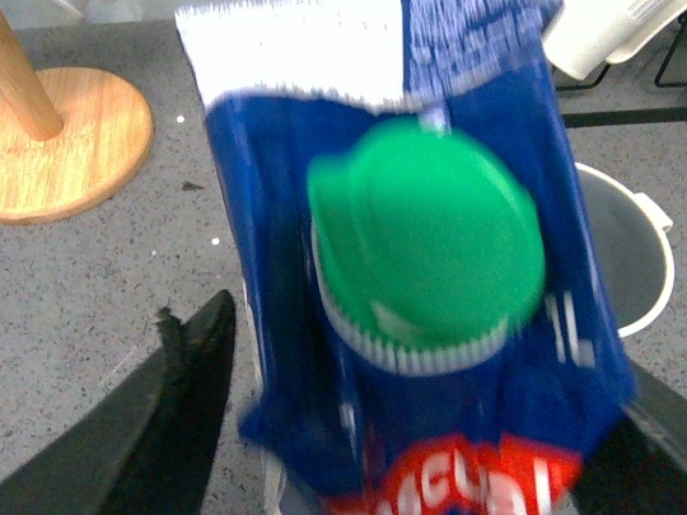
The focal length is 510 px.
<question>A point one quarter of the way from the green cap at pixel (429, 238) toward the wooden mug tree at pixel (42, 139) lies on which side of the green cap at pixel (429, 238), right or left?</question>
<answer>Left</answer>
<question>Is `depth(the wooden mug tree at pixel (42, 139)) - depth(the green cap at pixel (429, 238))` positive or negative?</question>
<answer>Positive</answer>
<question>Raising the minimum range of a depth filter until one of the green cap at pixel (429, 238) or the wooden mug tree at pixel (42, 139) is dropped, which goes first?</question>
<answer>The green cap</answer>
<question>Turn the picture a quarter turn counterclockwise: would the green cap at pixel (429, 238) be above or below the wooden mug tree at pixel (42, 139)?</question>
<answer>Above</answer>
